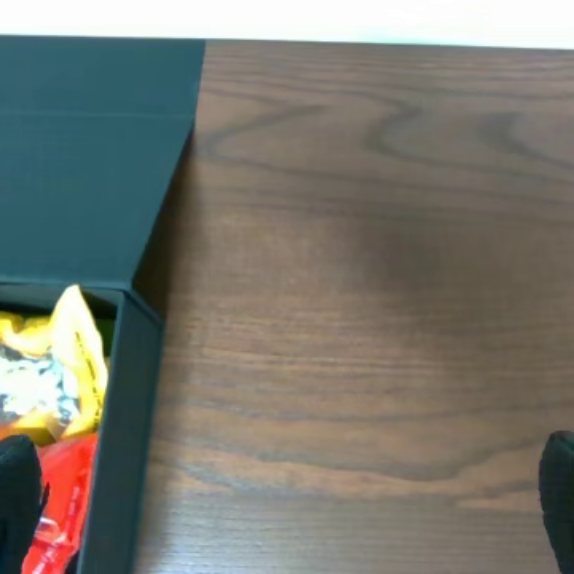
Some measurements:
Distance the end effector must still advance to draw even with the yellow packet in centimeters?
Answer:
17.5 cm
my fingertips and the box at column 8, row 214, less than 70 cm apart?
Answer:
yes
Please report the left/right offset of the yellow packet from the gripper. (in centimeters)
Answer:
16.0 cm to the left
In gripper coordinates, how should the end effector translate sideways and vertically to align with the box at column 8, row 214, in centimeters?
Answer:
17.2 cm to the left, 2.2 cm down
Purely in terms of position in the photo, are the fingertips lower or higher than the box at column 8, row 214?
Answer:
lower
